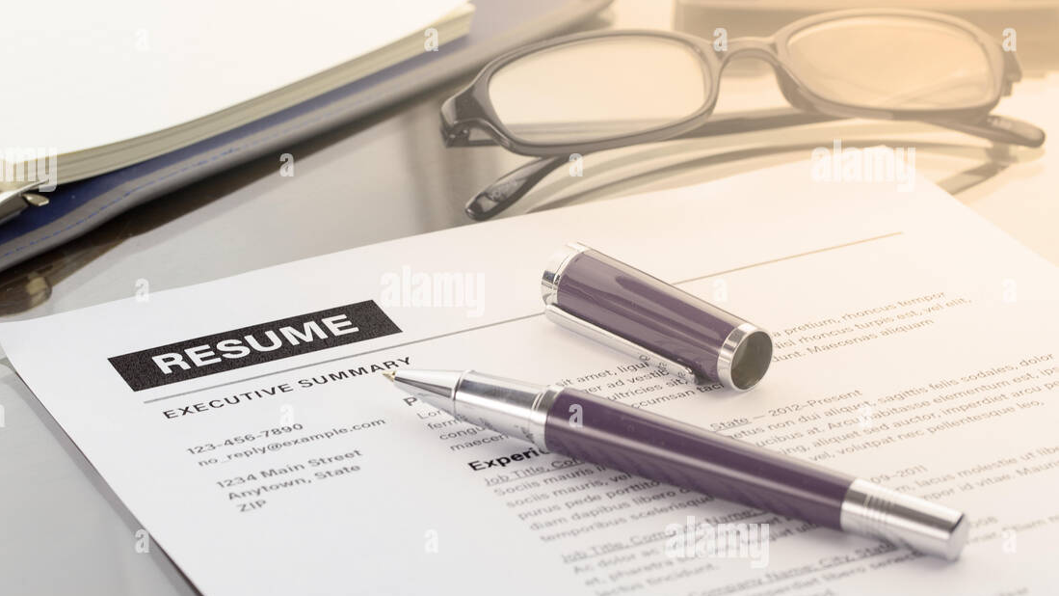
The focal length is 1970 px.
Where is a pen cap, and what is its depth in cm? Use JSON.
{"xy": [652, 318], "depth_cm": 39.0}
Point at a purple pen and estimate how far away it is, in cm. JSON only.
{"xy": [686, 459], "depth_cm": 35.2}
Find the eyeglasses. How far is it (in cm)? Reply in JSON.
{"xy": [692, 70], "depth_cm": 47.7}
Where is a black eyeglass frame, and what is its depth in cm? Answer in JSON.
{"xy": [772, 49], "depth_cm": 47.6}
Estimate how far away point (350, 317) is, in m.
0.411
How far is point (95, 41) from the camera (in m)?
0.499
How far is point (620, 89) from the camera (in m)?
0.480
